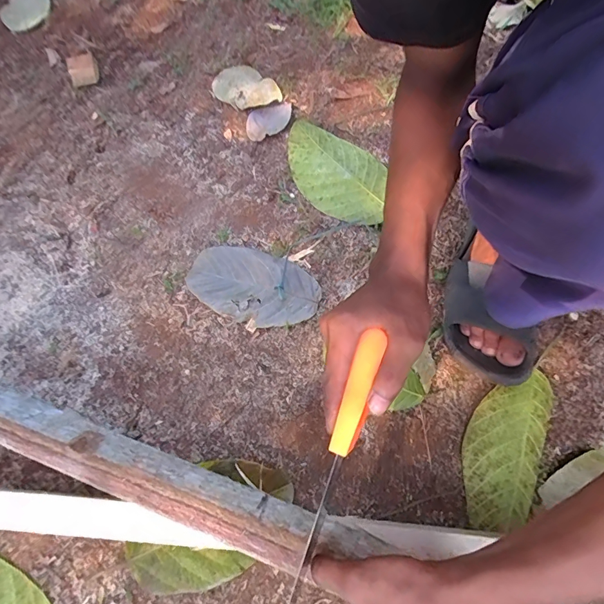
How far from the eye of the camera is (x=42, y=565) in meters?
0.447

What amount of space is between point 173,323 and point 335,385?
324 mm

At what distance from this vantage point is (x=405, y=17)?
1.005 feet

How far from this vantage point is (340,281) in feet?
1.868

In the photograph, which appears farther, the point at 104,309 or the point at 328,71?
the point at 328,71

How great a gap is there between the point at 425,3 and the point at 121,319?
502mm

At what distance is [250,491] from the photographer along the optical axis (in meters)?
0.403

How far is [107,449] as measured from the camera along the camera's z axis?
415mm

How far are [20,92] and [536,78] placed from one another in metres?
0.897

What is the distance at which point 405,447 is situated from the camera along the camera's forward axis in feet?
1.574

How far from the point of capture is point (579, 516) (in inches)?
10.47

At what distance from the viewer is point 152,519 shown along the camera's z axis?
405mm

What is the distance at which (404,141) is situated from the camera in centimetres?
38.9

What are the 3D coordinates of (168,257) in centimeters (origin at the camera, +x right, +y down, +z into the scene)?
(-20.2, -6.7, 59.5)

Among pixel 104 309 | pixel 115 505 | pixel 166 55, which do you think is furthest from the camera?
pixel 166 55

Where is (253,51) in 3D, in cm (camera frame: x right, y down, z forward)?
(-9.7, -50.0, 78.8)

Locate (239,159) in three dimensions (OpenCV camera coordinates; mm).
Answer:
(-106, -240, 663)

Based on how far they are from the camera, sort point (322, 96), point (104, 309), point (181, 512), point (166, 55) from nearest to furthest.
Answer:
point (181, 512), point (104, 309), point (322, 96), point (166, 55)

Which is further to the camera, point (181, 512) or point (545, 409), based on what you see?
point (545, 409)

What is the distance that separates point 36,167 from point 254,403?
0.558m

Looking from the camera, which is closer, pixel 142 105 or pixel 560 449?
pixel 560 449

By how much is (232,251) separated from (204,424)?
0.249 m

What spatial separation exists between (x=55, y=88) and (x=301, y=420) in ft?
2.563
